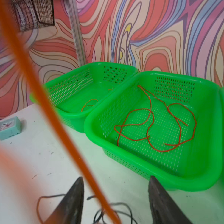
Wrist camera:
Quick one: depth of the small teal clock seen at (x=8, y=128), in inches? 15.8
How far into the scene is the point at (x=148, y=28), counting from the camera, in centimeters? 46.7
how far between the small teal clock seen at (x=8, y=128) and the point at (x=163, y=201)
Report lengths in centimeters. 48.8
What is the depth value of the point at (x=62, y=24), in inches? 24.3
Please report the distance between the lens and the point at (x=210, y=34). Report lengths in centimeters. 36.8
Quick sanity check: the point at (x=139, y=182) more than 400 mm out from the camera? no
